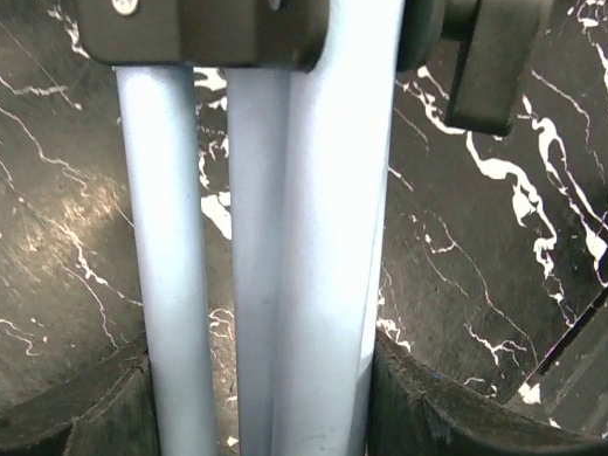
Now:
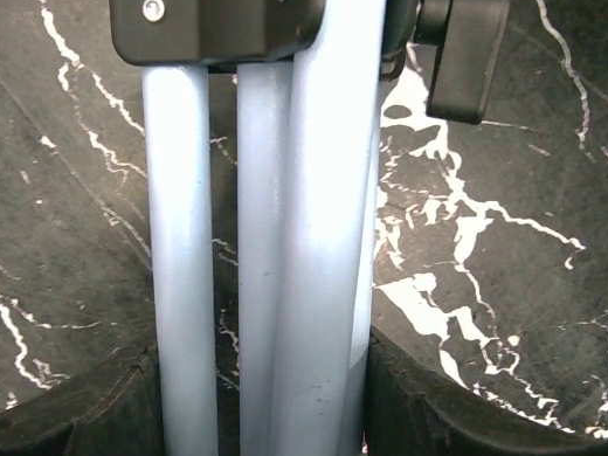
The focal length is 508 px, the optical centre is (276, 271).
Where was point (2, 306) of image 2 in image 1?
out of view
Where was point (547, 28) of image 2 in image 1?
hidden
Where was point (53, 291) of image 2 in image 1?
out of view
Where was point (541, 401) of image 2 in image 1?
hidden
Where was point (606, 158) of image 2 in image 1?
hidden
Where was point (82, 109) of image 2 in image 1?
out of view
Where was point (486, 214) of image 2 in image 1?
hidden
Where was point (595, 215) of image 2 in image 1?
hidden
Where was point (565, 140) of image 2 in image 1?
hidden
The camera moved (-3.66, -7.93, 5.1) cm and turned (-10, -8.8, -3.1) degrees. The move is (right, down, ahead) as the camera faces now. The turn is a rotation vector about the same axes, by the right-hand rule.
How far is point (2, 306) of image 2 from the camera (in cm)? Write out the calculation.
Match in image 1: out of view, so can't triangulate
Estimated depth ≈ 15.6 cm
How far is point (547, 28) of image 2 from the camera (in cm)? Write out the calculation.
Match in image 1: hidden, so can't triangulate
Estimated depth ≈ 17.5 cm
